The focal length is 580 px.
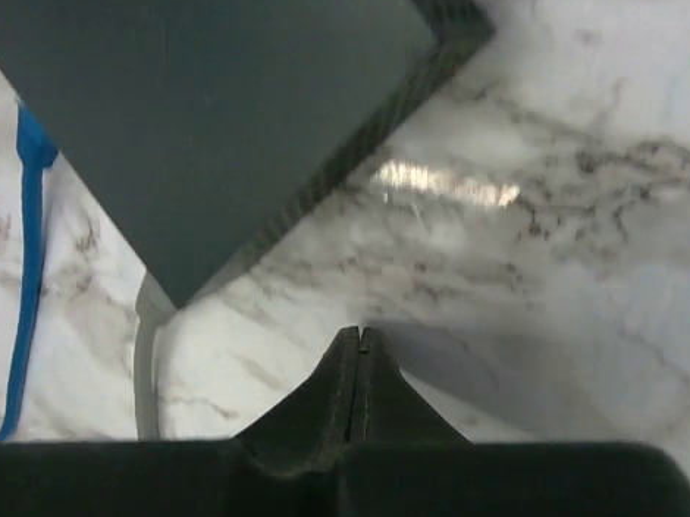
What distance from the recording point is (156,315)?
0.664ft

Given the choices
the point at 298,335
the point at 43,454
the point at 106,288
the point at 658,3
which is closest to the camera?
the point at 43,454

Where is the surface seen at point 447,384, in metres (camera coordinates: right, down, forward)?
(0.026, 0.032, 0.143)

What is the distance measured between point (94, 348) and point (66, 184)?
0.069 meters

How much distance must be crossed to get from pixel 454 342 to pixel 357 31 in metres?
0.076

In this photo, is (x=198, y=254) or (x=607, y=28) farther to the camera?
(x=198, y=254)

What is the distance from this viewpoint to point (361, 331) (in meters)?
0.146

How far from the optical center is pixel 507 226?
0.119m

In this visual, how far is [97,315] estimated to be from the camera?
22.4cm

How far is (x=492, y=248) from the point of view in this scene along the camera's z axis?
0.123 meters

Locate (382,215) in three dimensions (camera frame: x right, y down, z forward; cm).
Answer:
(0.9, -1.0, 13.6)

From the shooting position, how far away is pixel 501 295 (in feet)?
0.413

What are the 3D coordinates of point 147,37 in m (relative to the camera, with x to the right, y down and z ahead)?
(-0.040, -0.045, 0.119)

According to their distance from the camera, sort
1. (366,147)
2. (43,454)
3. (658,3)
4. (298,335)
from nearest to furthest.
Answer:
(43,454) < (658,3) < (366,147) < (298,335)

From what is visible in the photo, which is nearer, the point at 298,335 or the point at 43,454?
the point at 43,454

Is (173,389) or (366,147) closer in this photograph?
(366,147)

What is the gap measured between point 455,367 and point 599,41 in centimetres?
7.9

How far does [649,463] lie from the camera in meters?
0.032

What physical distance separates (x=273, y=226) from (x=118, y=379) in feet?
0.462

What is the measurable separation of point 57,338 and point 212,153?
0.168 m

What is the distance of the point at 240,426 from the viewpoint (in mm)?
200

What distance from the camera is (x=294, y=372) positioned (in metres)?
0.174

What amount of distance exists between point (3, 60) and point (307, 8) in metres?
0.091
